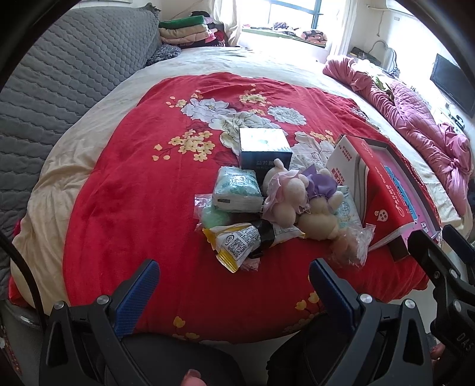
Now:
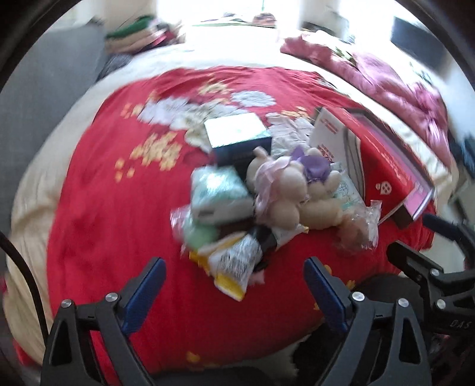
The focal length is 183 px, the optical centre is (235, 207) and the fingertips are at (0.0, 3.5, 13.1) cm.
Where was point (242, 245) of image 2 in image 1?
[246, 231]
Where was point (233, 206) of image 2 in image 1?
[246, 200]
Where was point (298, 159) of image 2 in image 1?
[309, 175]
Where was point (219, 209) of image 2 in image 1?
[234, 200]
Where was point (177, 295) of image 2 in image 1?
[182, 263]
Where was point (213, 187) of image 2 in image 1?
[233, 182]
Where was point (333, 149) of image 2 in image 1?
[345, 174]
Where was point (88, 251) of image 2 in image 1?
[114, 212]
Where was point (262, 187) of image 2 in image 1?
[272, 190]
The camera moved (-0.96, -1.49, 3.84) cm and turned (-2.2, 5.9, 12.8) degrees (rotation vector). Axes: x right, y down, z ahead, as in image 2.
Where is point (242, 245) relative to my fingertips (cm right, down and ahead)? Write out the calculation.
Same point in image 1: (246, 231)
Lens distortion: small
With the camera's turn undone = (246, 231) rotated by (2.2, -5.9, -12.8) degrees = (232, 223)
Shift in y = 223 − 245 = -22 px
Pixels from centre = 223 − 207 = 16 px
Depth = (focal length × move down − pixels from centre × move ahead) ÷ shift = (183 × (-1.49) − 16 × 3.84) ÷ (-22) = (-272.67 − 61.44) ÷ (-22) = -334.11 ÷ (-22) = 15.2 cm
Right of the camera = (x − centre x) × depth ÷ focal length = (242 − 235) × 15.2 ÷ 183 = 0.6 cm
Down from the camera = (y − centre y) × depth ÷ focal length = (245 − 207) × 15.2 ÷ 183 = 3.2 cm
From the fingertips = (right, down, depth) − fingertips = (0.6, 3.2, 15.2) − (0.0, 3.5, 13.1) = (0.6, -0.3, 2.1) cm
Would closing now pinch that exact spot? no
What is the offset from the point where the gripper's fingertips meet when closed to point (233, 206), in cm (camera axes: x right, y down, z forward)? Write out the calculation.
Same point in image 1: (246, 200)
Lens distortion: small
With the camera's turn undone = (246, 200) rotated by (2.2, -5.9, -12.8) degrees = (225, 193)
Shift in y = 193 − 206 = -13 px
Pixels from centre = 193 − 207 = -14 px
Depth = (focal length × move down − pixels from centre × move ahead) ÷ shift = (183 × (-1.49) − (-14) × 3.84) ÷ (-13) = (-272.67 − (-53.76)) ÷ (-13) = -218.91 ÷ (-13) = 16.8 cm
Right of the camera = (x − centre x) × depth ÷ focal length = (233 − 235) × 16.8 ÷ 183 = -0.2 cm
Down from the camera = (y − centre y) × depth ÷ focal length = (206 − 207) × 16.8 ÷ 183 = -0.1 cm
From the fingertips = (right, down, depth) − fingertips = (-0.2, -0.1, 16.8) − (0.0, 3.5, 13.1) = (-0.2, -3.6, 3.7) cm
Would closing now pinch that exact spot? no
